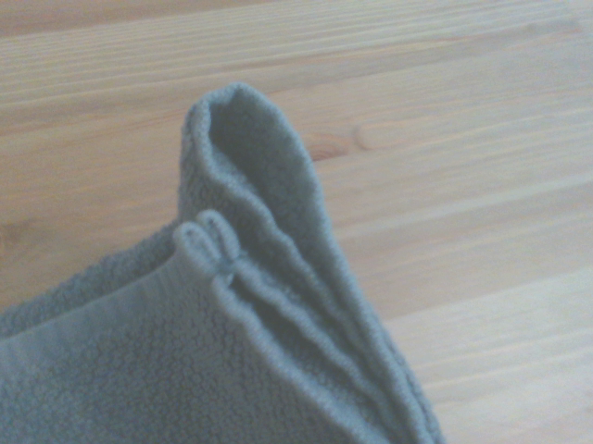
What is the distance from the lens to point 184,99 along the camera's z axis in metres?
0.29

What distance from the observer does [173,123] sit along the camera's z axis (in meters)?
0.28

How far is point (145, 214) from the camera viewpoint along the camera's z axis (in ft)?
0.88

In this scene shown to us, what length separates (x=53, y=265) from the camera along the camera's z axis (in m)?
0.26

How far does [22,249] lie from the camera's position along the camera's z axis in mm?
257

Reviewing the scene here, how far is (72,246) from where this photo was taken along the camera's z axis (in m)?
0.26

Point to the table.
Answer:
(445, 140)

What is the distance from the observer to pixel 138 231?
0.870ft
